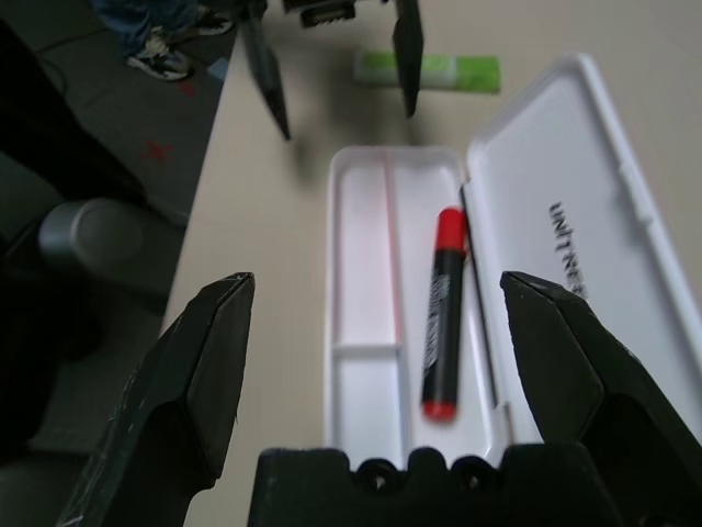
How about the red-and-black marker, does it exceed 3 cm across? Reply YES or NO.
NO
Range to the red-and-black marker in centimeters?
21.1 cm
